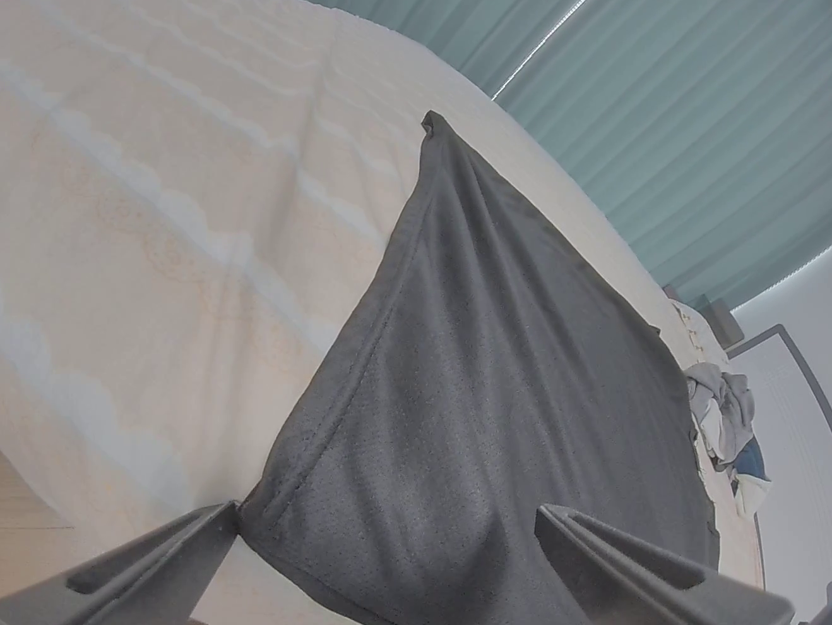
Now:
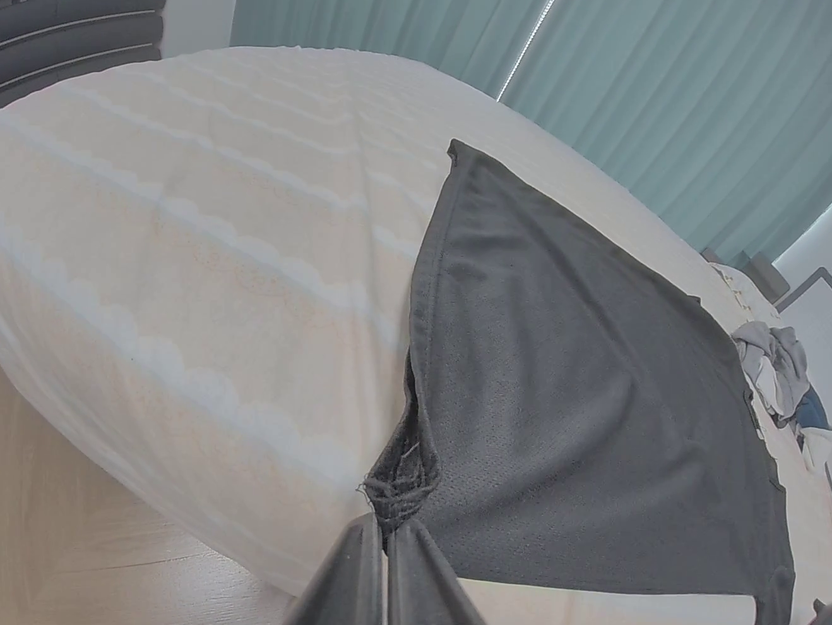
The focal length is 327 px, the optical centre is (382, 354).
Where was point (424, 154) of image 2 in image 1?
[392, 118]
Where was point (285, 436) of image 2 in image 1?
[96, 421]
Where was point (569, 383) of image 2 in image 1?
[505, 400]
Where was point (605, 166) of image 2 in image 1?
[585, 187]
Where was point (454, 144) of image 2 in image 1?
[431, 116]
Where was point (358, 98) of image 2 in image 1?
[337, 52]
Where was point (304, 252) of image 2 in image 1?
[195, 187]
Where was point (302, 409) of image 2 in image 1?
[125, 387]
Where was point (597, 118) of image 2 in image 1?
[587, 138]
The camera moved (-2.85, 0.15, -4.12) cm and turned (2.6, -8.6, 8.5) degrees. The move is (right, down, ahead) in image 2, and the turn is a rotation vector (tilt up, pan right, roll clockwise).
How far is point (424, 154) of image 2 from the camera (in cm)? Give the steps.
Match in image 1: (392, 118)
Lens distortion: too large to triangulate
Estimated depth: about 33.2 cm
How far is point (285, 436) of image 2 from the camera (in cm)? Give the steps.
Match in image 1: (96, 421)
Lens distortion: too large to triangulate
Estimated depth: about 12.8 cm
